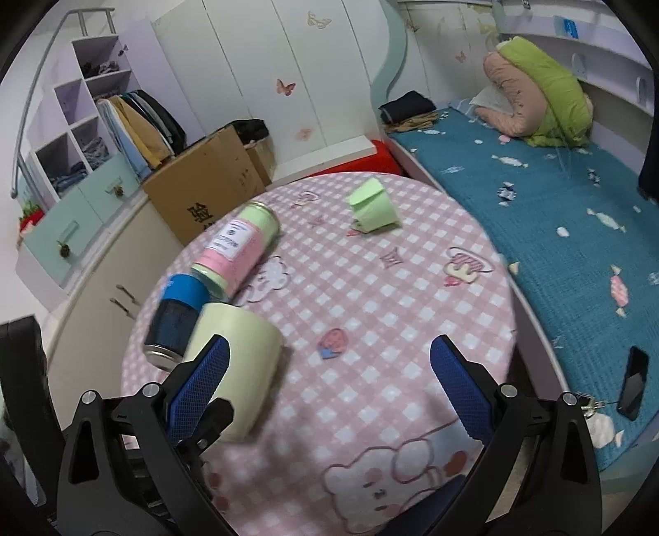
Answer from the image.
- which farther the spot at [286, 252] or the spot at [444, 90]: the spot at [444, 90]
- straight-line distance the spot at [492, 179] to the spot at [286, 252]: 828 mm
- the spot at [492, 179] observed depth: 753 mm
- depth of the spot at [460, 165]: 879 mm
